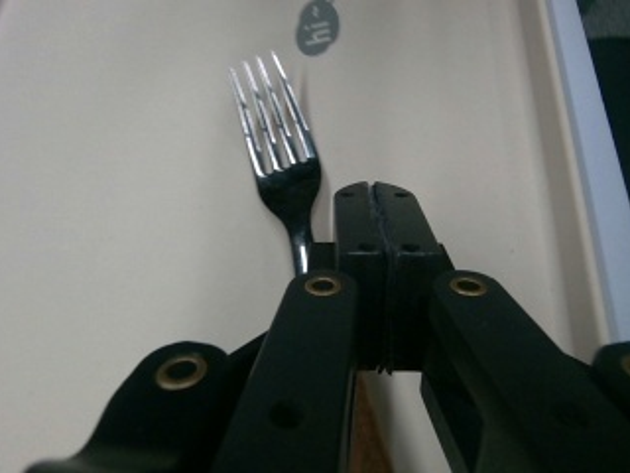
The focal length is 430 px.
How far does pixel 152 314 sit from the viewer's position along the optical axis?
0.146 meters

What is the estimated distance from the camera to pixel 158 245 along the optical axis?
0.156 metres

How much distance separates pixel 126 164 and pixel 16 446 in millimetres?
103

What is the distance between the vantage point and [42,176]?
7.21 inches

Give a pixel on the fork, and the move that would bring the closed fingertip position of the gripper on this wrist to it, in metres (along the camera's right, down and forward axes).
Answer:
[278,164], offset (-0.030, -0.028, 0.046)

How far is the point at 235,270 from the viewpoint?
14.5 centimetres

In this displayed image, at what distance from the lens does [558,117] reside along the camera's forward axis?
134 millimetres

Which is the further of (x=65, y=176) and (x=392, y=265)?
(x=65, y=176)

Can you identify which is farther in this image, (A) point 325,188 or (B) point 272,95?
(B) point 272,95

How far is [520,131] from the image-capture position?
5.47 inches

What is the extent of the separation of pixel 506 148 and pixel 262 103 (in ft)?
0.305

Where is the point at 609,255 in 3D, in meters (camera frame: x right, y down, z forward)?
(0.086, 0.005, 0.118)

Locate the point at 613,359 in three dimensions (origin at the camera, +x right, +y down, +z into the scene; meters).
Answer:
(0.042, 0.017, 0.057)

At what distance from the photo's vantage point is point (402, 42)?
0.165m

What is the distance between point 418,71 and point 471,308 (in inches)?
4.63

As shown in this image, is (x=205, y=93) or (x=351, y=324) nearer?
(x=351, y=324)

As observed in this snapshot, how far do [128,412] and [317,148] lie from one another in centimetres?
11.7

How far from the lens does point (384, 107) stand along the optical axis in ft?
0.510
